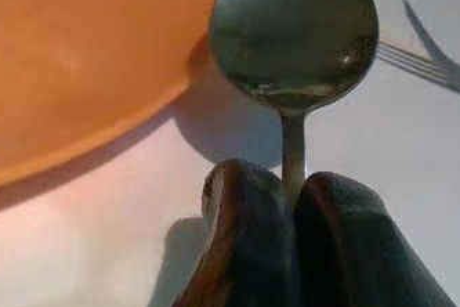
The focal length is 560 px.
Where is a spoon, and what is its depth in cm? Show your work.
Position in the image: (294, 25)
Edges: (242, 90), (376, 18)
Span in the image = √((376 − 242)² + (90 − 18)²) = 152 px
Actual span ≈ 3.8 cm
Distance from the camera = focal length × actual span ÷ span in the image = 560 × 3.8 ÷ 152 = 14.0 cm
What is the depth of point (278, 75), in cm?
13.9
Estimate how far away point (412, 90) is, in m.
0.226
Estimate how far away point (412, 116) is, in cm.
20.9
